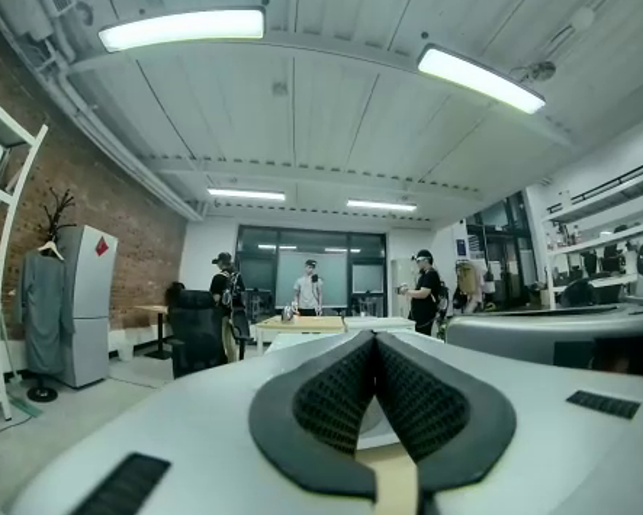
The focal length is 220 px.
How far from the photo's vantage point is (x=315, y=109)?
6.411 ft

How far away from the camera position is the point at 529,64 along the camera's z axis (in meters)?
0.857

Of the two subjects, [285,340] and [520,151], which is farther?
[520,151]

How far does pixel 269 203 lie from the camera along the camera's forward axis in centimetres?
463.1

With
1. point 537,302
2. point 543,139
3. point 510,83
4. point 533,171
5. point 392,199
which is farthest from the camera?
point 537,302

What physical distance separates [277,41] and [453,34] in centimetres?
127.7

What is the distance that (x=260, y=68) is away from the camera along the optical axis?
151.0cm

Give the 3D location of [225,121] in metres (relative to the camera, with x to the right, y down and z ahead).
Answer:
(-1.158, -1.492, 2.197)

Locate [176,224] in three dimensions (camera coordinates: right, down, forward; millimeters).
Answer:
(-3020, -603, 4296)

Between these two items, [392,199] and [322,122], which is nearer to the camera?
[322,122]

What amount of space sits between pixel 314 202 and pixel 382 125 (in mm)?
2543

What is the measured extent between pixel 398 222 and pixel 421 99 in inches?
138.57

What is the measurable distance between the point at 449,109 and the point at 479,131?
559mm

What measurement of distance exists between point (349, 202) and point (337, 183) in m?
0.436

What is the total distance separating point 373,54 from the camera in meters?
1.145

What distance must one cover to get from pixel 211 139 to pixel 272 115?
1.013 meters

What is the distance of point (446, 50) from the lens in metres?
0.835

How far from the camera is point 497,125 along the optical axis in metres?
1.644

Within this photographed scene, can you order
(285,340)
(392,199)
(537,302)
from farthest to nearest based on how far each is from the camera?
(537,302) → (392,199) → (285,340)

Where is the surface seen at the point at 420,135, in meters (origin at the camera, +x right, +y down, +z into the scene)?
(1.109, -1.425, 2.118)

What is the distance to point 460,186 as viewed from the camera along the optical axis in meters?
3.132

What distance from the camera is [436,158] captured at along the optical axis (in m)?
2.499
